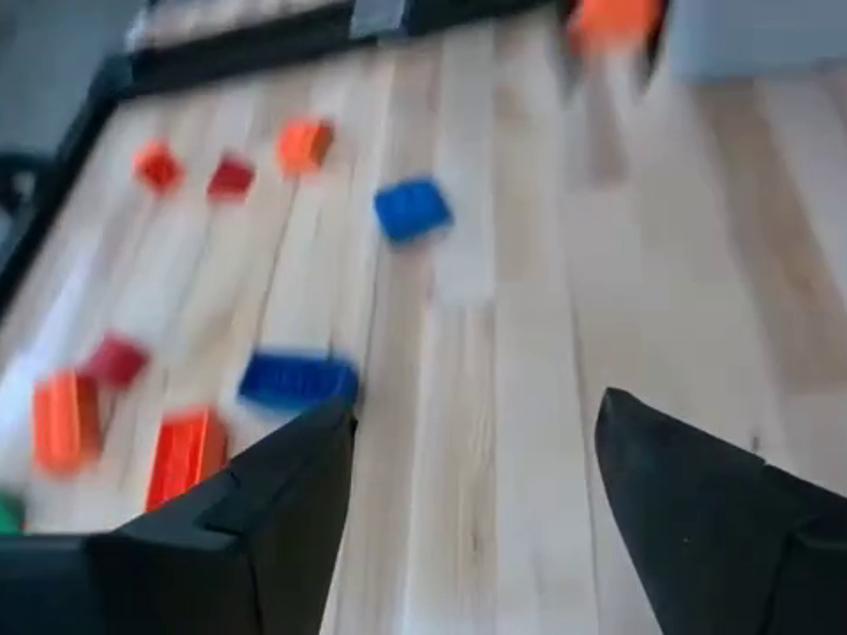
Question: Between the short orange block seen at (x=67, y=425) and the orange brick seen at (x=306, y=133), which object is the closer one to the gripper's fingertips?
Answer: the short orange block

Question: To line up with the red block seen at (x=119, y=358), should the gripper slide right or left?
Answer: left

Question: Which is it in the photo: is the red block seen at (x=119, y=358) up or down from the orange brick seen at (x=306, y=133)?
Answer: down

